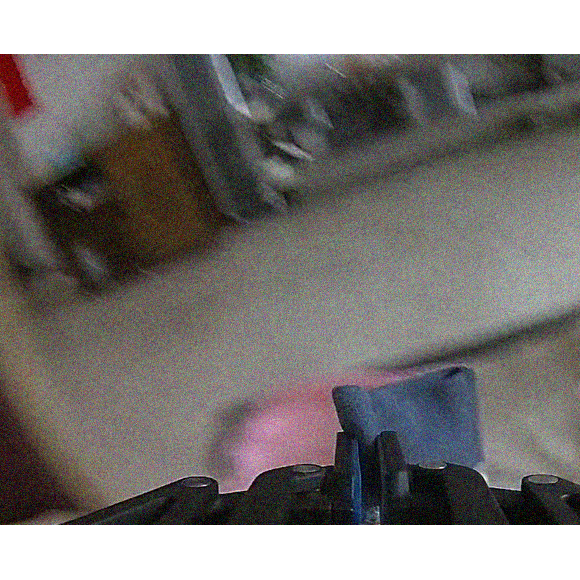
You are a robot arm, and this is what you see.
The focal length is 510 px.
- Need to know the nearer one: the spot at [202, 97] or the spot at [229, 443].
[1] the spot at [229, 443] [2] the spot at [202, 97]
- 1
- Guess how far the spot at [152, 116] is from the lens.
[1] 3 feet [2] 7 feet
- 2
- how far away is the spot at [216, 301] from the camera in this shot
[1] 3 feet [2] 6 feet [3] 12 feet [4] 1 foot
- 2
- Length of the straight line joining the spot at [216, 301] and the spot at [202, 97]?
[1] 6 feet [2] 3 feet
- 2
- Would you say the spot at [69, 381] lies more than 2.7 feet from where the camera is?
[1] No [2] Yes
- 2
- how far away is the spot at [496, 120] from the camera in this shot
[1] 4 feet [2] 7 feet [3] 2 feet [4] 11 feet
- 2
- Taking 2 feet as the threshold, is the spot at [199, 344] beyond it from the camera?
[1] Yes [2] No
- 1
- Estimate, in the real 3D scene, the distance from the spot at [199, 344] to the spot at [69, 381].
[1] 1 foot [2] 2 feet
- 2
